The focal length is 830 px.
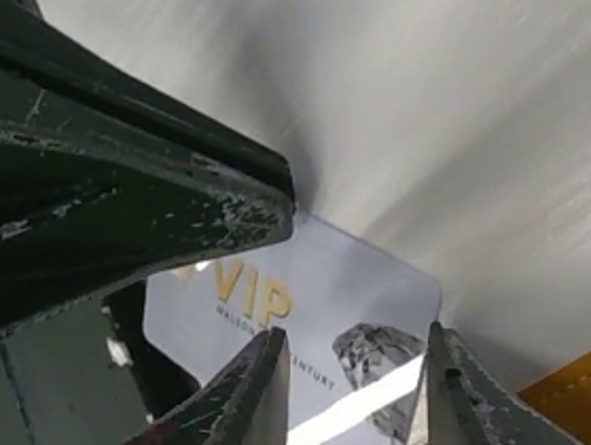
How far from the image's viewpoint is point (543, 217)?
13.0 cm

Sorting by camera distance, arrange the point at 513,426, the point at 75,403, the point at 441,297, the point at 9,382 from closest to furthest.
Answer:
the point at 513,426
the point at 441,297
the point at 75,403
the point at 9,382

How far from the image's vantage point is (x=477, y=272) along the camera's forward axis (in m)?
0.141

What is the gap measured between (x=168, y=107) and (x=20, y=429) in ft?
0.527

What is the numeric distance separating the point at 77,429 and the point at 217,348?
73 mm

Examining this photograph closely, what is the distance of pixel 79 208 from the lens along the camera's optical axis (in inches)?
5.80

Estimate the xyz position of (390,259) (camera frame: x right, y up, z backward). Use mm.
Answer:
(18, -7, -156)

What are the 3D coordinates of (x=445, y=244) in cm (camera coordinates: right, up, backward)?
(2.7, -0.4, -14.6)

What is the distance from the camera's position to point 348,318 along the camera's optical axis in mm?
166

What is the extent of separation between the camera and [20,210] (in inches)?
5.72

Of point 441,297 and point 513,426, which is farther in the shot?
point 441,297

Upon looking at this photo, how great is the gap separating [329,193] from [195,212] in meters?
0.027

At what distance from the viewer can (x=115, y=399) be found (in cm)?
23.3

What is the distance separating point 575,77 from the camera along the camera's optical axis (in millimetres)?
123

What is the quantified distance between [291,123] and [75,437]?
0.132 meters

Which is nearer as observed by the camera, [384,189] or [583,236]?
[583,236]

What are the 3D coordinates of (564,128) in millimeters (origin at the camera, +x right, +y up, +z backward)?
(42, 15, -126)

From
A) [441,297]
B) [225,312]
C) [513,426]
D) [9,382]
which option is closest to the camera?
[513,426]

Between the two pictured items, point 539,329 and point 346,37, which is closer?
point 539,329

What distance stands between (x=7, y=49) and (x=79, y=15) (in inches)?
3.54

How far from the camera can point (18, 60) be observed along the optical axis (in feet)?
0.448

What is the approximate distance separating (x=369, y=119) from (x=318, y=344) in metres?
0.049

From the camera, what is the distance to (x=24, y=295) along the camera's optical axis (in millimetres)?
159
